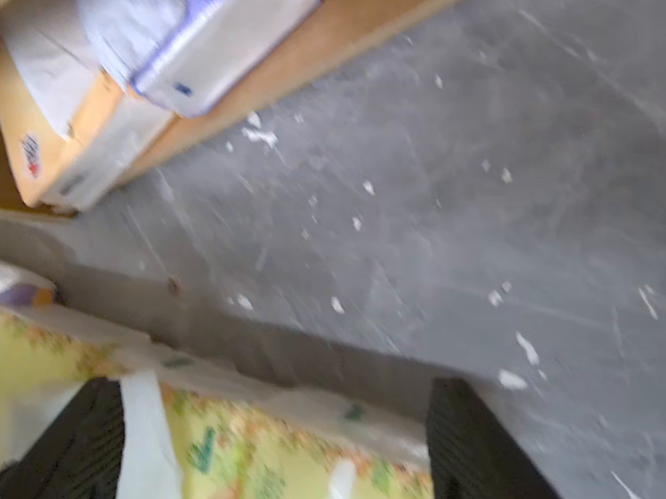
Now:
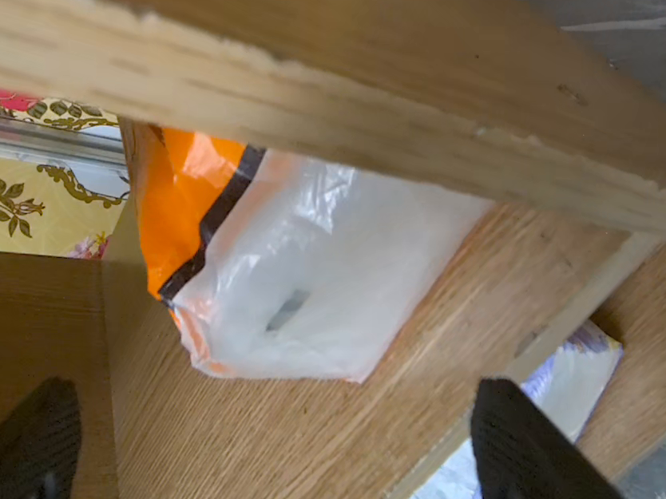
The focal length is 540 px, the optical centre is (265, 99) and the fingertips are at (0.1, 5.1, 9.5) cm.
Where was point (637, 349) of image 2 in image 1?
[331, 2]
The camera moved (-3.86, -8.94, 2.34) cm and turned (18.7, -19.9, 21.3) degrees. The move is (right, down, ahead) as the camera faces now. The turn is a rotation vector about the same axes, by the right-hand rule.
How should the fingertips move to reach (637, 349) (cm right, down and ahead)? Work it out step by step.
Match in image 1: (331, 2)
Lens distortion: small, but non-square pixels can throw off triangulation
Estimated depth ≈ 24.0 cm
Right of the camera ≈ 16.5 cm
Down from the camera ≈ 10.4 cm
From the fingertips = (right, down, depth) - fingertips = (16.5, 10.4, 24.0) - (0.1, 5.1, 9.5) = (16.4, 5.3, 14.5) cm
Between the fingers? no
